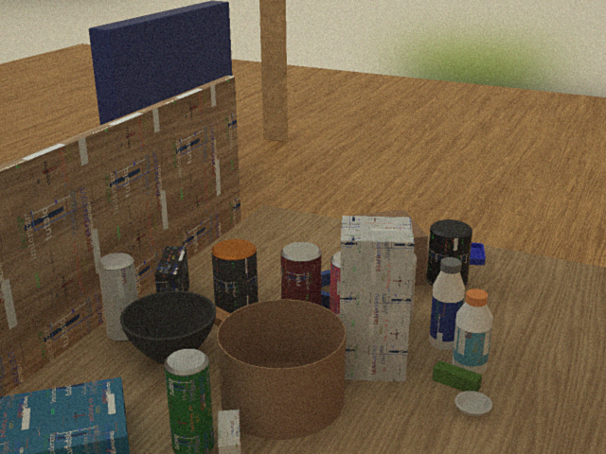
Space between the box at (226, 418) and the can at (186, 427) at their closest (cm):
0.6
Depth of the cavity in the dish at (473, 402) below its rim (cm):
0.8
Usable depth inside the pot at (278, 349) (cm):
10.7
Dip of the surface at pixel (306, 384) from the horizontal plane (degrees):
90
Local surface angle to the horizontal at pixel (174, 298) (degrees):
75
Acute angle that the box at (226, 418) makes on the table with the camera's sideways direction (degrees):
84
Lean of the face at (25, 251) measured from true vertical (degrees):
0
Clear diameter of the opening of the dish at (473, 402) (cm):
4.3
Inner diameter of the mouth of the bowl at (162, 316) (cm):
13.2
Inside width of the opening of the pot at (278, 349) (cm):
16.9
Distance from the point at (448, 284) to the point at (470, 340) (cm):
9.1
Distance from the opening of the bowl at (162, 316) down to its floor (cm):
6.5
